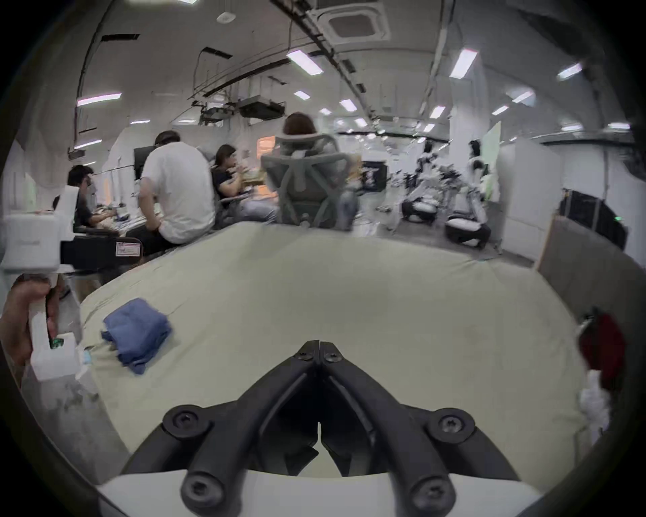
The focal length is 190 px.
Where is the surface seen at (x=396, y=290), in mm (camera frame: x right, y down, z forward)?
(229, 100, 564)

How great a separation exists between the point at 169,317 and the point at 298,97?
804.1 centimetres

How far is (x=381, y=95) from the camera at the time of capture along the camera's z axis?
5.238m

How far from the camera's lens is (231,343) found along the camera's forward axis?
366 millimetres

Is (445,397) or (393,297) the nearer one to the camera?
(445,397)

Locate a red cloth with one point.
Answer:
[604,353]

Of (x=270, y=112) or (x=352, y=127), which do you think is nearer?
(x=270, y=112)

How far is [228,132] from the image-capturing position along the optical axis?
19.518 ft

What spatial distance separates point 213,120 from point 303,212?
749.9 cm

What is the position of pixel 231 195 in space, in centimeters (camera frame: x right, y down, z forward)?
(-73.3, -50.6, 137.2)

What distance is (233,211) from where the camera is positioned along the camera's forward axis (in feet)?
4.679

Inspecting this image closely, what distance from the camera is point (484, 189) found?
6.588 ft

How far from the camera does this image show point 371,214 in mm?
3669

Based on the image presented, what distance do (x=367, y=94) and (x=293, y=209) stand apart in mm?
7500

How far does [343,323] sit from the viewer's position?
44.2 centimetres

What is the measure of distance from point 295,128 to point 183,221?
2.660ft

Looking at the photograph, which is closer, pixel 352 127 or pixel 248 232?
pixel 248 232

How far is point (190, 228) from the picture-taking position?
971mm
